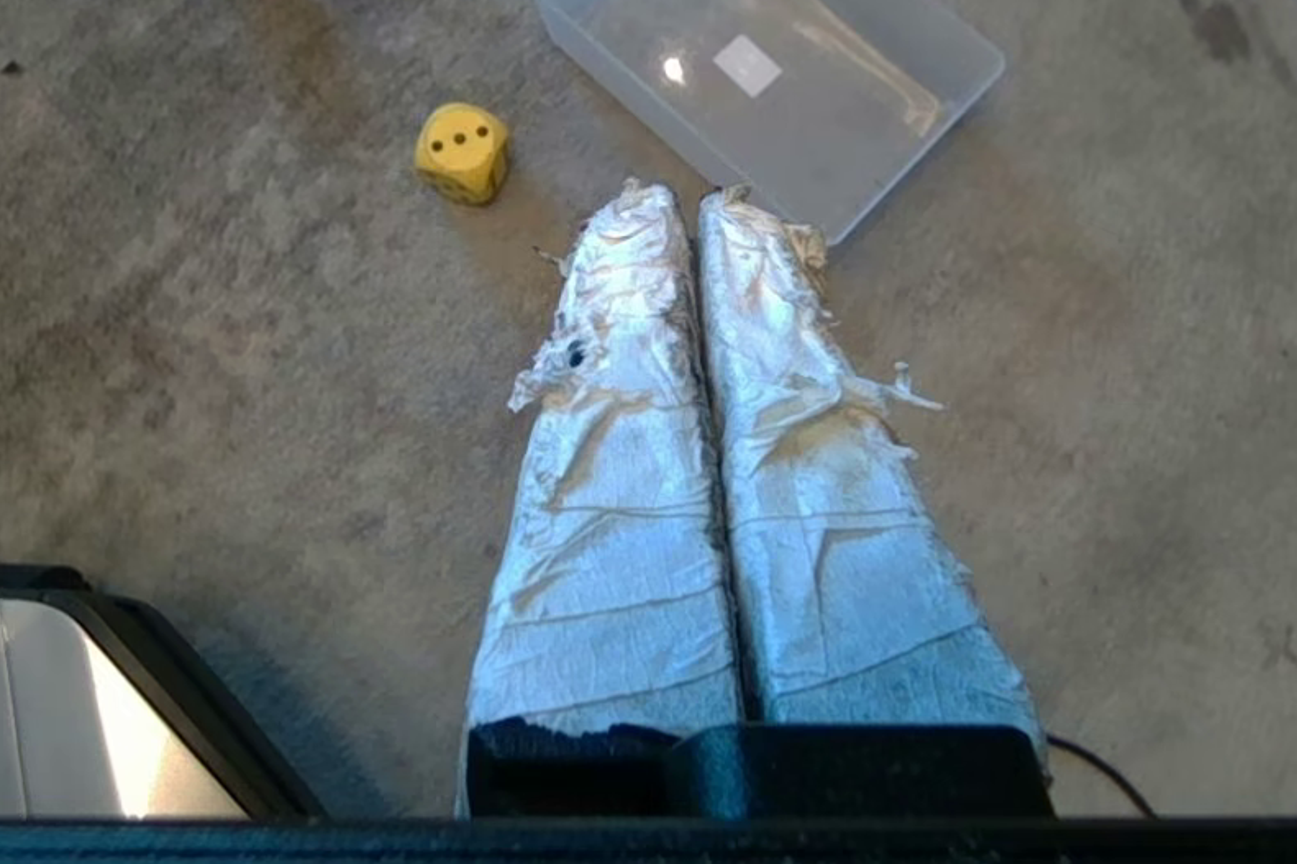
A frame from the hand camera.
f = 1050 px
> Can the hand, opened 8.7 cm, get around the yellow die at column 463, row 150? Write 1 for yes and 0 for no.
1
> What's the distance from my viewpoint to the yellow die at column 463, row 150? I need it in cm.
It's roughly 67.0 cm from the lens.
